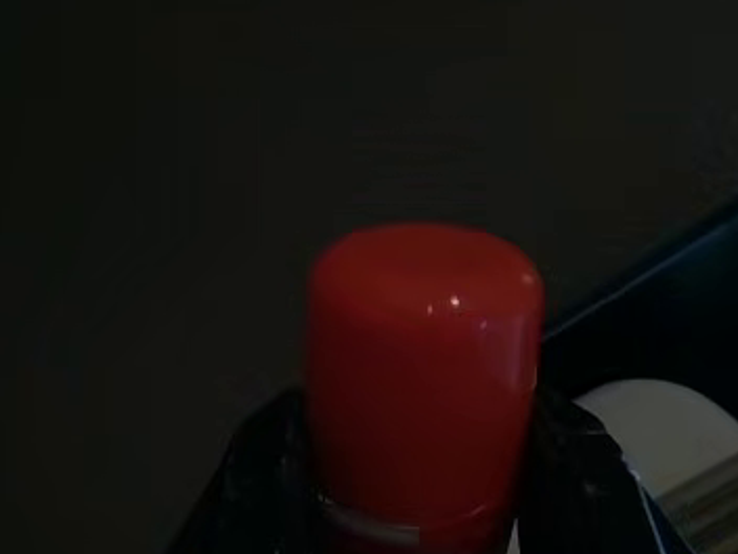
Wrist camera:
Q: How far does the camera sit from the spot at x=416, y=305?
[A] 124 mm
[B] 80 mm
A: [B]
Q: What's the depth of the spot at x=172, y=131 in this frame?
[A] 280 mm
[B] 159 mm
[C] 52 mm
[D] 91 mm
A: [A]
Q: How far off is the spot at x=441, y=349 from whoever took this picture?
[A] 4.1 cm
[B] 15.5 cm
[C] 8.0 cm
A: [C]
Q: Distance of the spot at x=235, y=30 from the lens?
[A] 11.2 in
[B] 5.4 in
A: [A]
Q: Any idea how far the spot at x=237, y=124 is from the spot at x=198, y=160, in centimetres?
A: 1.7 cm
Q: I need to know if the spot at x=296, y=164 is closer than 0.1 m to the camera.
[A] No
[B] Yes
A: [A]
